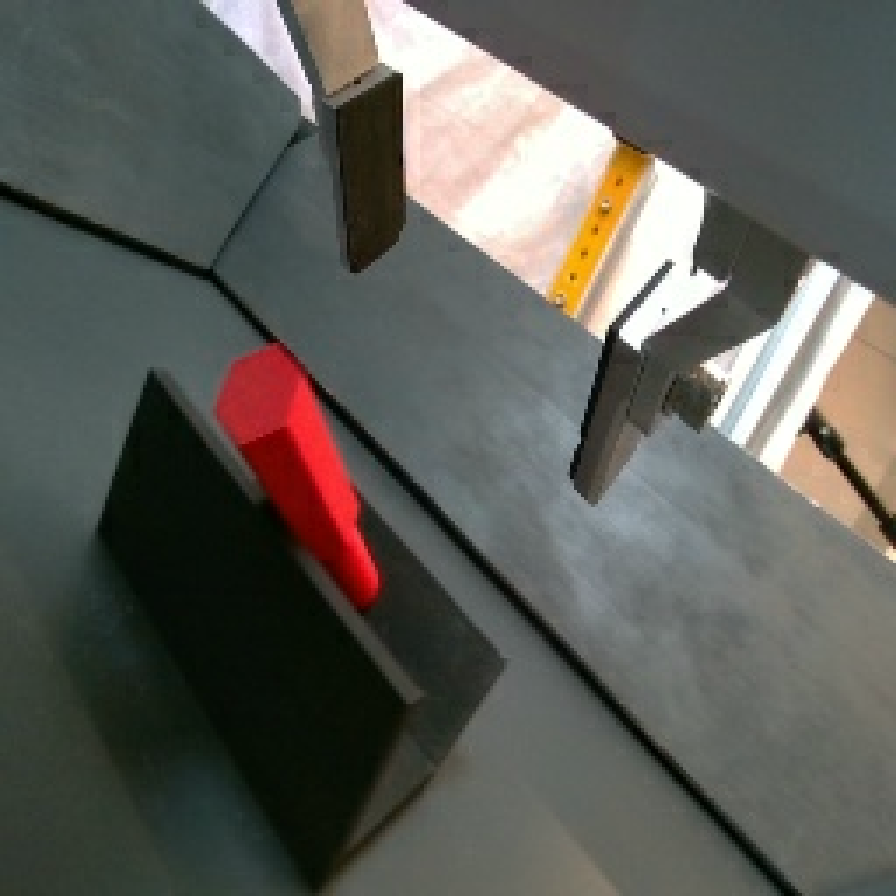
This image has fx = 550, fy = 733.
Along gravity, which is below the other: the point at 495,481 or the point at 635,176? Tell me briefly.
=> It's the point at 495,481.
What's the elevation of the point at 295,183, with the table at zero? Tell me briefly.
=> It's 9.4 cm up.
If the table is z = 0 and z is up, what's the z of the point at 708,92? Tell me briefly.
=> Its height is 14.4 cm.
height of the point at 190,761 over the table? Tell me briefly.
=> Its height is 0.0 cm.
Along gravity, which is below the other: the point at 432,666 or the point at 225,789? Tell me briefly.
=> It's the point at 225,789.
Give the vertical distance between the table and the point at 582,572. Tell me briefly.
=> Its height is 3.5 cm.
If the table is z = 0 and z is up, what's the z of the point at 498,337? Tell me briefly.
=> Its height is 10.2 cm.
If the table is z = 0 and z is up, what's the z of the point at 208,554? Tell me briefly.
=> Its height is 2.8 cm.
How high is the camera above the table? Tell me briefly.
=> It's 11.6 cm up.
